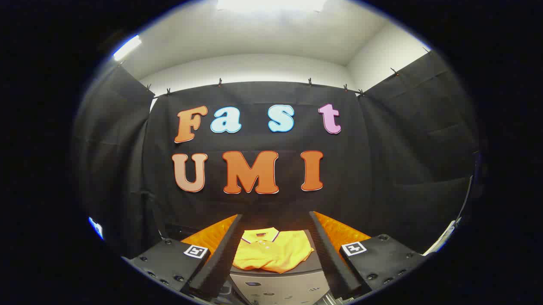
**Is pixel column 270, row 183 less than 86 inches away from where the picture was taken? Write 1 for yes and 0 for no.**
1

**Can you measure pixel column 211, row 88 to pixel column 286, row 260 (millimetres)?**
About 1605 millimetres apart.

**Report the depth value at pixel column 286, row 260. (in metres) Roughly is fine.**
About 0.32 metres.

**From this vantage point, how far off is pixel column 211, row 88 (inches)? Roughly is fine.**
Depth: 48 inches.

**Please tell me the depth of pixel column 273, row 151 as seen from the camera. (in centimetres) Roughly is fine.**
About 104 centimetres from the camera.

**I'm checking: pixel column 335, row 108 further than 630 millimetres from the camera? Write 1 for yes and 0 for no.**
1

